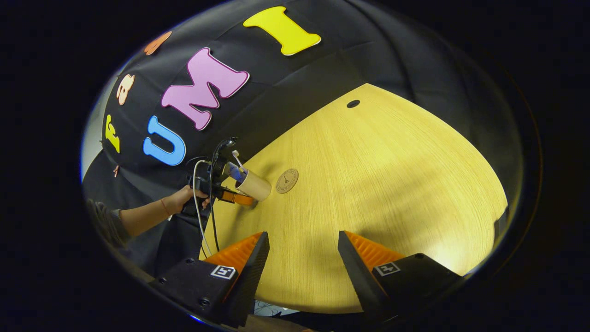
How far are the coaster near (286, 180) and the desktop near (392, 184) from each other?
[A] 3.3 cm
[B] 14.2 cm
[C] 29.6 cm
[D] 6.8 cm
[C] 29.6 cm
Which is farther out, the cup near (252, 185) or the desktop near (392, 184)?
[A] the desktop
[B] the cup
[B] the cup
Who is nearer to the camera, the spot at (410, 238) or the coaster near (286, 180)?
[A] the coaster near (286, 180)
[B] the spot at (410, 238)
[B] the spot at (410, 238)
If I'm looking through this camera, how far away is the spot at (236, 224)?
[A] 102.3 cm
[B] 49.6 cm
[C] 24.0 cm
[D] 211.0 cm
[B] 49.6 cm
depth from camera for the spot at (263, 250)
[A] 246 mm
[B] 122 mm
[B] 122 mm
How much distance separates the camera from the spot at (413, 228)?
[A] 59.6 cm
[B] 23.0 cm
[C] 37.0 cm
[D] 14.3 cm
[D] 14.3 cm
